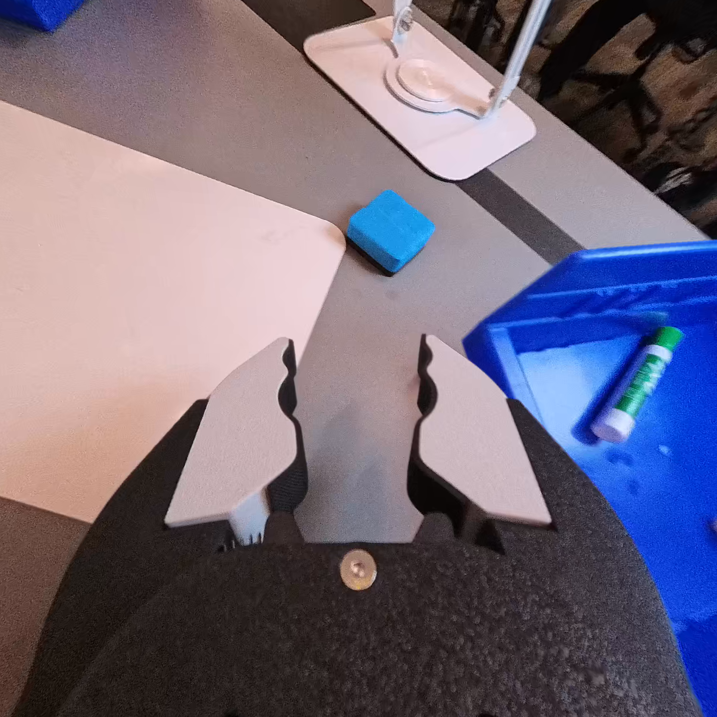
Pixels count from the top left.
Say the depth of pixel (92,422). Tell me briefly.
The estimated depth of pixel (92,422) from the camera is 6.4 inches.

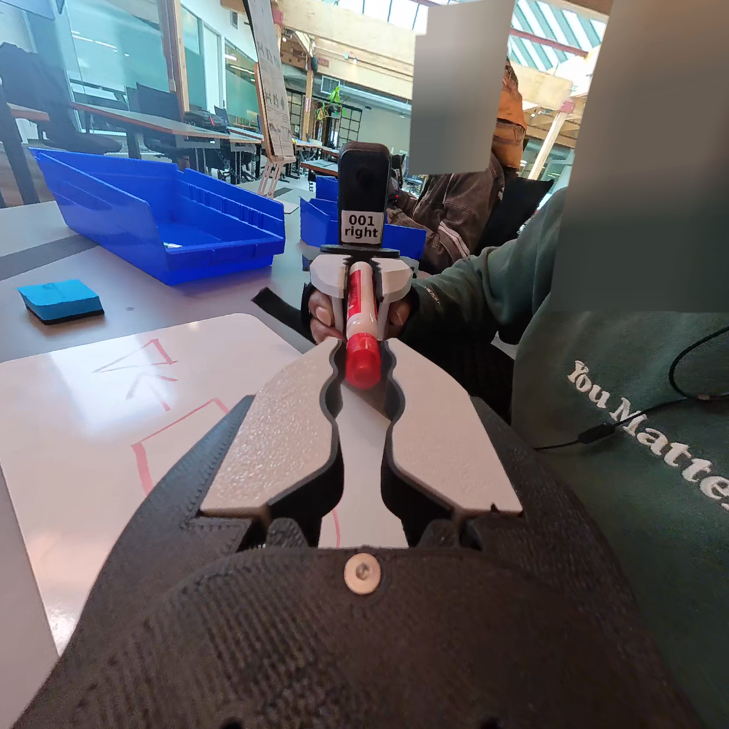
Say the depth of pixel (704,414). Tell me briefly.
The estimated depth of pixel (704,414) from the camera is 6.5 inches.

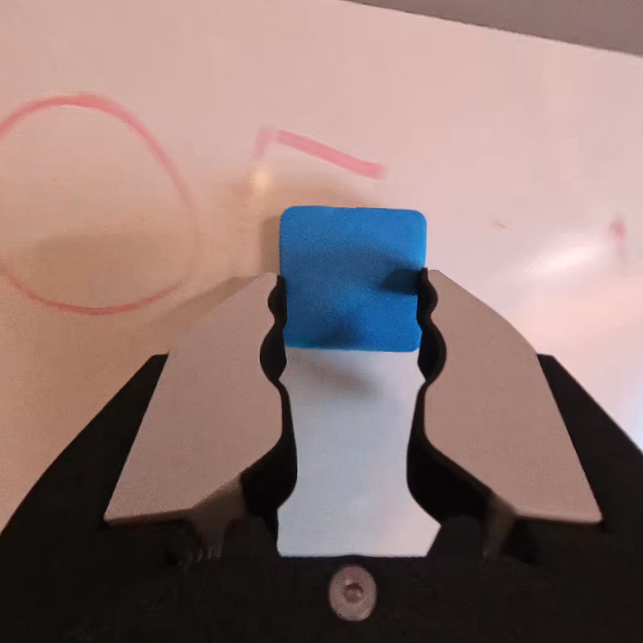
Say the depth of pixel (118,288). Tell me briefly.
The estimated depth of pixel (118,288) from the camera is 6.7 inches.

